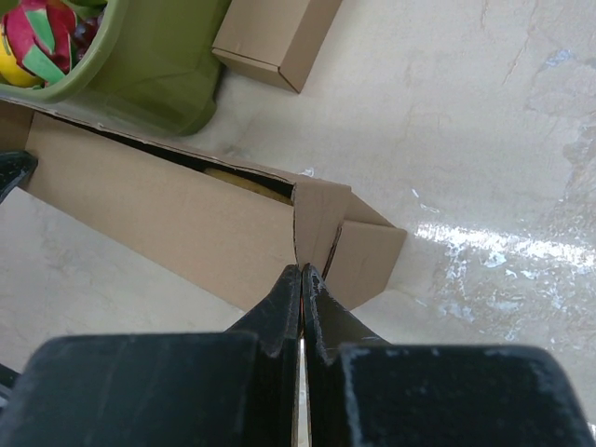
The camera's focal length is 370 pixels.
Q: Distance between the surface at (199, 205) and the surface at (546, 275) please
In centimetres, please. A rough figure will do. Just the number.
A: 27
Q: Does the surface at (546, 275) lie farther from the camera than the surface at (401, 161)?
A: no
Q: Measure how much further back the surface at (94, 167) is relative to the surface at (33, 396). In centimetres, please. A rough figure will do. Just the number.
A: 21
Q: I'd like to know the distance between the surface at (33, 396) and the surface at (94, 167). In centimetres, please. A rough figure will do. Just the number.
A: 25
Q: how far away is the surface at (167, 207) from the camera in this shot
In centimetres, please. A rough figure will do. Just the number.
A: 21
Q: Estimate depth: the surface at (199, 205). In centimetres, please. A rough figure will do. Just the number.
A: 20
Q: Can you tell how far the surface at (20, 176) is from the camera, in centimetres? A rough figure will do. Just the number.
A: 26
